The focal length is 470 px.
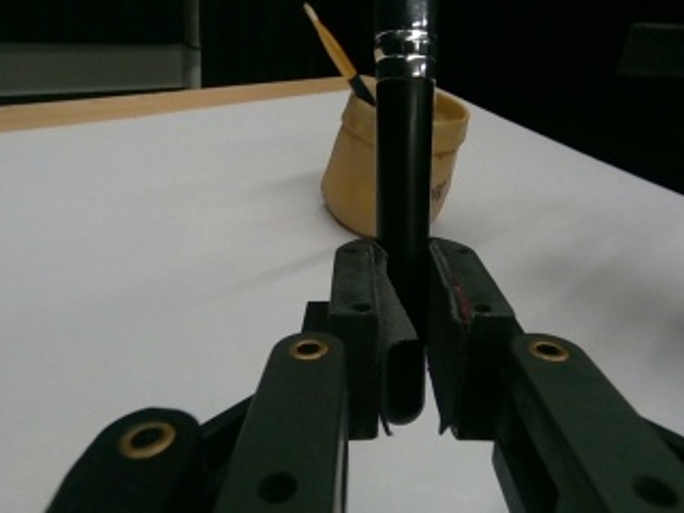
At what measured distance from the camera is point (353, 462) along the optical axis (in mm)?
172

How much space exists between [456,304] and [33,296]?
210 mm

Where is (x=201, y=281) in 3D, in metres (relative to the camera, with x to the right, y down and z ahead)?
(-0.071, 0.013, 0.239)

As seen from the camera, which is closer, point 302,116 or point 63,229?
point 63,229

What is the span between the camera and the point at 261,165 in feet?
1.16

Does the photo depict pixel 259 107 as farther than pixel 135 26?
No

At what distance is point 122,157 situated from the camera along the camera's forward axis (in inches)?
12.84

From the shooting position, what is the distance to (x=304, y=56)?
7.354ft

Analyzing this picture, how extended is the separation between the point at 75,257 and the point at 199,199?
0.280ft

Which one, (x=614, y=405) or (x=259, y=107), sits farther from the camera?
(x=259, y=107)

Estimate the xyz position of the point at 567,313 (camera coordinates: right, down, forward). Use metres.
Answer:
(0.133, 0.033, 0.269)

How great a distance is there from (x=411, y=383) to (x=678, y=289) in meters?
0.31

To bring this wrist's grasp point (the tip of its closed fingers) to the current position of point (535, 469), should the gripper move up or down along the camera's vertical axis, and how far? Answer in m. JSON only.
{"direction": "down", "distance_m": 0.020}

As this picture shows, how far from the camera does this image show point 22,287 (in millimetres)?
214

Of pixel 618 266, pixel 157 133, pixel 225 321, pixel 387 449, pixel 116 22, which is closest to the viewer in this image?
pixel 387 449

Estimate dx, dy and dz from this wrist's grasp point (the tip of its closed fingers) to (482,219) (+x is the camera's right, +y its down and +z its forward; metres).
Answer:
(0.092, -0.036, 0.231)

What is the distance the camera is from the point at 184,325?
0.21 metres

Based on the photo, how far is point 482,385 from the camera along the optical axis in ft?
0.22

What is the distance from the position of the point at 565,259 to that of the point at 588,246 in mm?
37

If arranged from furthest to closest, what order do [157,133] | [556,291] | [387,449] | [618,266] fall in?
[157,133], [618,266], [556,291], [387,449]

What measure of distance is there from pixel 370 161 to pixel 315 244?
0.06 metres

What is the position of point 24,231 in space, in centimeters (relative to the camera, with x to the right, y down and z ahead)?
(-16.5, -1.3, 24.5)

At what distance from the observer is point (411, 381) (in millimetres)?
90

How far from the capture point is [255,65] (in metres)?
2.03

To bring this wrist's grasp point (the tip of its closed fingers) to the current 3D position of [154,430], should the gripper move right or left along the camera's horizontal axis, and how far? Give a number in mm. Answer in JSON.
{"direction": "left", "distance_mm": 35}

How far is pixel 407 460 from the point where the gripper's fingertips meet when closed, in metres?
0.10

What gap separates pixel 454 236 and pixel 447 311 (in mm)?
250
